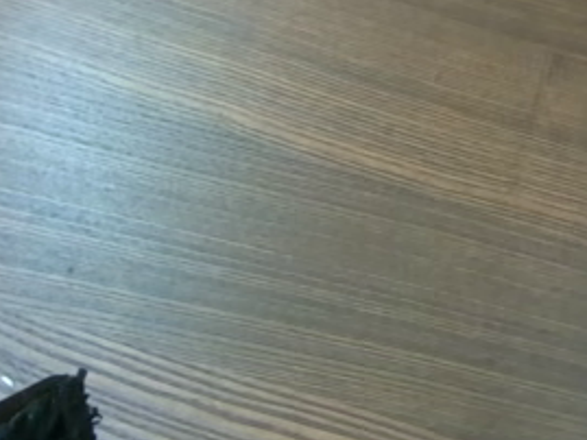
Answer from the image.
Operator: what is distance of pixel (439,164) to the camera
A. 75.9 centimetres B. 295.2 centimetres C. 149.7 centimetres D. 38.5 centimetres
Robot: D. 38.5 centimetres
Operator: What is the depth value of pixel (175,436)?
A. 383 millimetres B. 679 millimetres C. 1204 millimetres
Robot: A. 383 millimetres
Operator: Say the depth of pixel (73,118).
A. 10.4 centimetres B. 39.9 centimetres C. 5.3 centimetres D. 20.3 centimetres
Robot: B. 39.9 centimetres
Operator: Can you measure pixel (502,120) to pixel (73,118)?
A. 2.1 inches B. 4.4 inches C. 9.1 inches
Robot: C. 9.1 inches
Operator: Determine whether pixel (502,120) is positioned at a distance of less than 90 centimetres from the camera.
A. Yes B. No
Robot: A. Yes
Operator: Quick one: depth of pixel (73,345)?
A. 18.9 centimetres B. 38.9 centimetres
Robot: B. 38.9 centimetres
